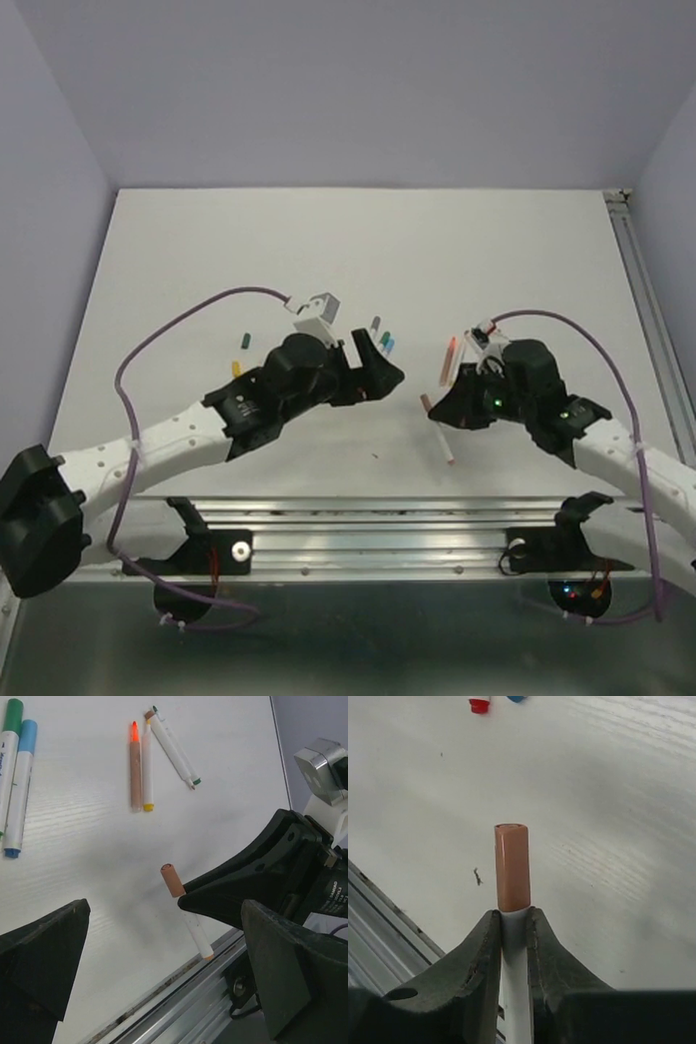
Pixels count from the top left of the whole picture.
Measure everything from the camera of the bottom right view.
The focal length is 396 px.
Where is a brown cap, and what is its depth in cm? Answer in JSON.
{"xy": [511, 866], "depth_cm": 13.7}
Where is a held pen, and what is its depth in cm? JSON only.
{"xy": [519, 1024], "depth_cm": 4.4}
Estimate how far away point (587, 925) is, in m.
0.220
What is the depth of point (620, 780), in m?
0.199
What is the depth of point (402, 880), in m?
0.326
